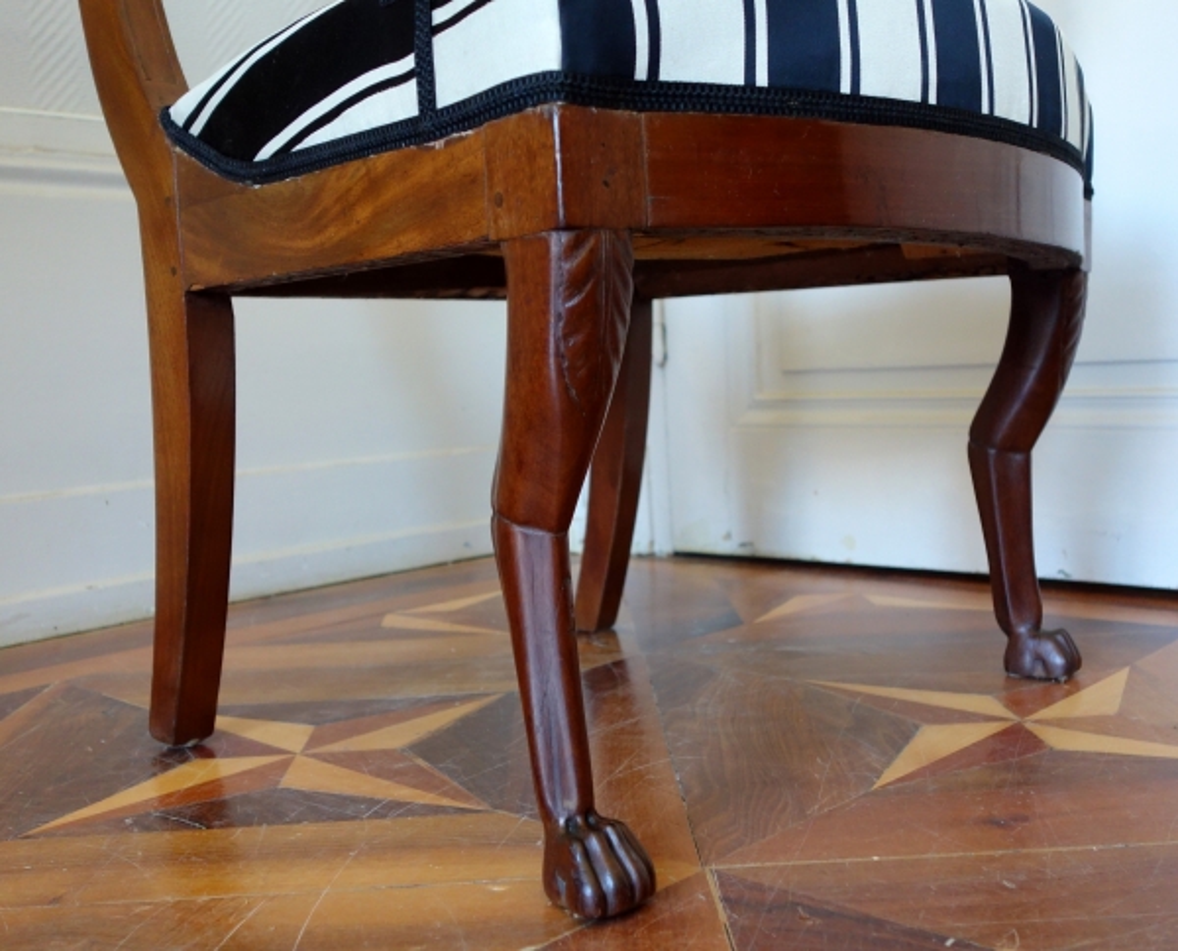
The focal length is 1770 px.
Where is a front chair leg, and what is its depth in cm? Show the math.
Location: (535, 539)
Opposite edges: (552, 238), (570, 910)
Apparent span = sqrt((570 - 552)^2 + (910 - 238)^2) = 672 px
True span ≈ 34.1 cm
Depth = focal length * true span / apparent span = 1770 * 34.1 / 672 = 89.8 cm
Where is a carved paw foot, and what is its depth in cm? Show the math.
Location: (595, 867)
Opposite edges: (544, 843), (652, 893)
Apparent span = sqrt((652 - 544)^2 + (893 - 843)^2) = 119 px
True span ≈ 6.0 cm
Depth = focal length * true span / apparent span = 1770 * 6.0 / 119 = 89.2 cm
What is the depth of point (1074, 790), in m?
1.023
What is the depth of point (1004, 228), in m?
1.023
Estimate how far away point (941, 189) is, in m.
0.981
